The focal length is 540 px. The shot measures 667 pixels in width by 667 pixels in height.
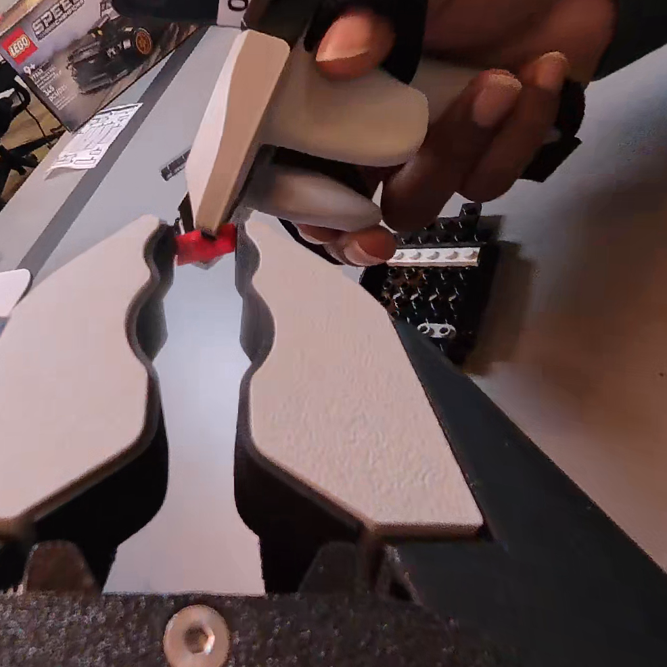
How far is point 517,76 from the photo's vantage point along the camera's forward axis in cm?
19.0

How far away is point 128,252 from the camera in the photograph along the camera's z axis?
4.01 inches

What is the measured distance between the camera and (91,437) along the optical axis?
69 millimetres

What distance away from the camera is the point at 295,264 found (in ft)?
0.354

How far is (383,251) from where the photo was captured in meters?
0.180

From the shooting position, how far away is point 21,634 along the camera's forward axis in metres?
0.047

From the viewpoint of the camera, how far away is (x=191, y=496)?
240 millimetres

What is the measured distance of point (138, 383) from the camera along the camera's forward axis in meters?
0.077
